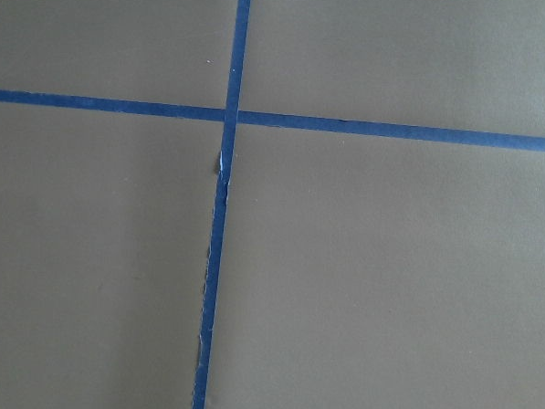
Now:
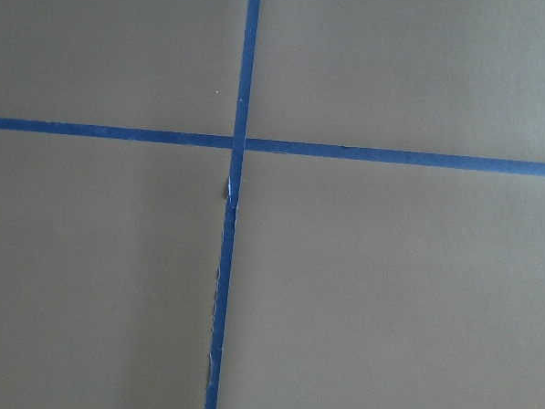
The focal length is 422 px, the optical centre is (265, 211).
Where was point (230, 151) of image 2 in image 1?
[222, 124]
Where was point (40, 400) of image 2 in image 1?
[26, 380]
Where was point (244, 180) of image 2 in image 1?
[236, 154]
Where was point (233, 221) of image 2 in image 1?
[224, 197]
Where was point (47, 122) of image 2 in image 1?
[32, 93]
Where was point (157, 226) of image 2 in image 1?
[146, 203]
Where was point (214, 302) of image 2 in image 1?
[205, 281]
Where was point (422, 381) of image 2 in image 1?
[418, 363]
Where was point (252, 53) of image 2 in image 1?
[246, 20]
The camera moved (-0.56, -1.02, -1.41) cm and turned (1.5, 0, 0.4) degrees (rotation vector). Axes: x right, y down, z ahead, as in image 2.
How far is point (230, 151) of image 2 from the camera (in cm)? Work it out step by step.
In image 1: (222, 124)
Lens distortion: small
Without the rotation = (222, 124) rotated by (-1.5, 0, -0.4) degrees = (222, 136)
Disparity in y = 136 - 151 = -15 px
Pixels from centre = 136 - 211 = -75 px
Depth = (focal length × move down - pixels from centre × move ahead) / disparity = (422 × (-1.02) - (-75) × (-1.41)) / (-15) = (-430.44 - 105.75) / (-15) = -536.19 / (-15) = 35.7 cm
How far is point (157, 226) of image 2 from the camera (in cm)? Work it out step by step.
In image 1: (146, 203)
Lens distortion: small
Without the rotation = (146, 203) rotated by (-1.5, 0, -0.4) degrees = (146, 215)
Disparity in x = 146 - 157 = -11 px
Pixels from centre = 146 - 265 = -119 px
Depth = (focal length × move right - pixels from centre × move ahead) / disparity = (422 × (-0.56) - (-119) × (-1.41)) / (-11) = (-236.32 - 167.79) / (-11) = -404.11 / (-11) = 36.7 cm
